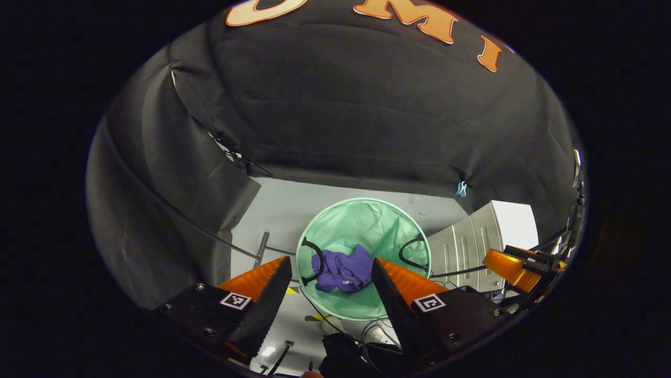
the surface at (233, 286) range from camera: 78 millimetres
